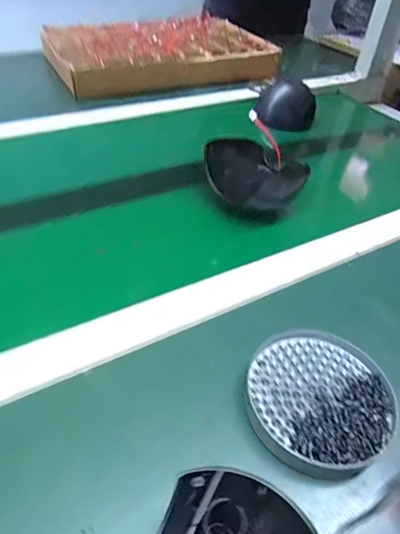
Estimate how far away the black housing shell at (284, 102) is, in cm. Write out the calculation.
Opposite edges: (252, 109), (315, 109)
True size ≈ 11.8 cm
Apparent size = 315 - 252 = 63 px
Focal length ≈ 410 px
Depth = focal length * true size / apparent size = 410 * 11.8 / 63 = 76.8 cm
